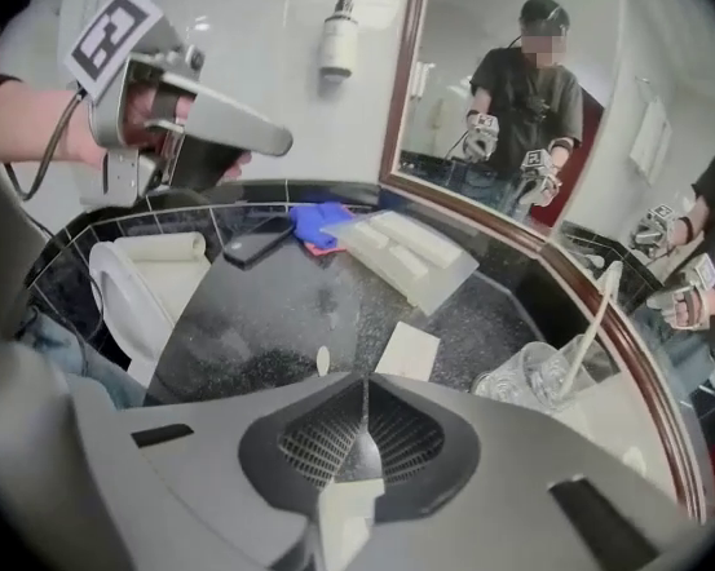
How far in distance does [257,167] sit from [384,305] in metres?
0.43

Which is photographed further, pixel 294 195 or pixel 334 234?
pixel 294 195

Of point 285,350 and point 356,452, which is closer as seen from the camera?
point 356,452

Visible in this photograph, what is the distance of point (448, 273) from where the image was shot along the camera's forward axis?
0.31 m

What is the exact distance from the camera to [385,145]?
0.37 meters

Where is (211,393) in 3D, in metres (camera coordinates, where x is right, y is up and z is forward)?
(-0.170, -0.127, 0.184)

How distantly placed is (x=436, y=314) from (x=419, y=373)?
0.11m

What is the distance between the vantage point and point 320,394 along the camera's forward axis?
0.265ft

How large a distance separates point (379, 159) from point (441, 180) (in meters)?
0.16

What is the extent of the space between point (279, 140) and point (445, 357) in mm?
299

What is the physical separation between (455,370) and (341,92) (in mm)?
536

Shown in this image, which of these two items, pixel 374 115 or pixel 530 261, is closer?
pixel 530 261

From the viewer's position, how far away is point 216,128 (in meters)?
0.09

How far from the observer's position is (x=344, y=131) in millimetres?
354

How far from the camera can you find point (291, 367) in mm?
222

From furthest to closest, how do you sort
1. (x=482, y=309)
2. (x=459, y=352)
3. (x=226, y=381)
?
(x=482, y=309)
(x=459, y=352)
(x=226, y=381)

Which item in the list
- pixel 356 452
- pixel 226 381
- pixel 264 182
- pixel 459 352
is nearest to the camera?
pixel 356 452

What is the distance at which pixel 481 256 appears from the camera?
0.35 metres

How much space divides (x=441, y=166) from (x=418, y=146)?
0.07 m

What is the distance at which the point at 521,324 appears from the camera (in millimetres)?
285

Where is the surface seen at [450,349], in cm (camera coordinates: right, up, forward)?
(13.0, -9.1, 25.2)

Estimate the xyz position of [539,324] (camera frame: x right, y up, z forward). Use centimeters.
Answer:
(32.4, -7.6, 26.7)

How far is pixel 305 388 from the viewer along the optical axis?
85 mm
